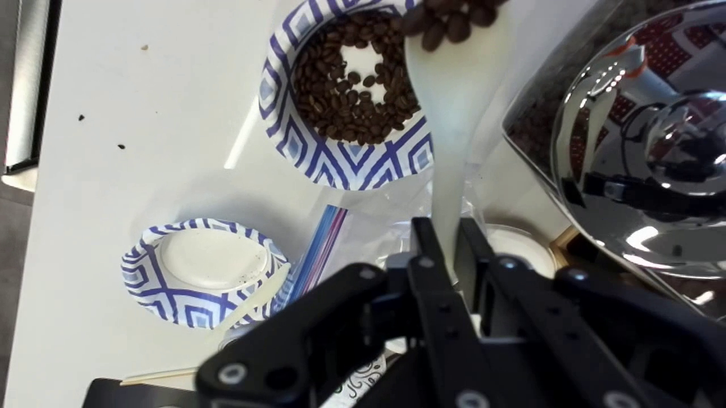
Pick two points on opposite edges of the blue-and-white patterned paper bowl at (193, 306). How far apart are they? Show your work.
Physical span ≈ 13.6 cm
Edges: (121, 261), (281, 284)
Span in pixels = sqrt((281 - 121)^2 + (284 - 261)^2) = 162 px
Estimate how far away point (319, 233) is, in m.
0.360
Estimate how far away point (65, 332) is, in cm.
45.9
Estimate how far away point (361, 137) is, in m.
0.337
